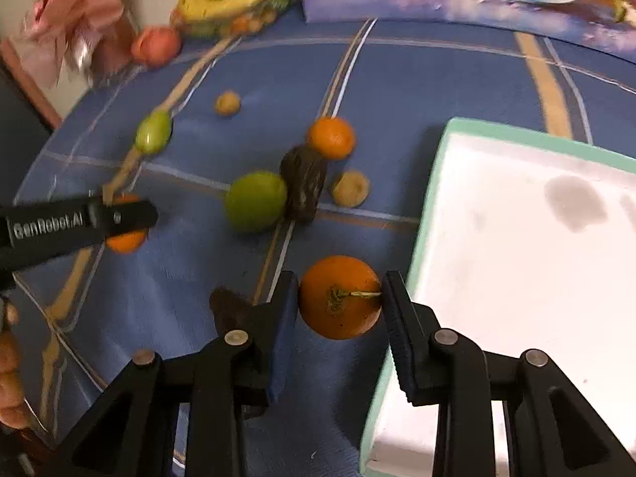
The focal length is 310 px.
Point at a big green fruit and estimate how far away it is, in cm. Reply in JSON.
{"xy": [255, 198], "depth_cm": 19.9}
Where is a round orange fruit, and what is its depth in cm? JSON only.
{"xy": [339, 291], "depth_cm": 11.1}
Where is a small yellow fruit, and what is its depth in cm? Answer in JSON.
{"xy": [227, 105], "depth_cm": 29.5}
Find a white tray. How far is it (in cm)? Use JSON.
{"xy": [590, 255], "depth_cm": 16.0}
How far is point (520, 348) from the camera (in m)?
0.14
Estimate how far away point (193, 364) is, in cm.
7.0
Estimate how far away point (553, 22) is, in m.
0.28
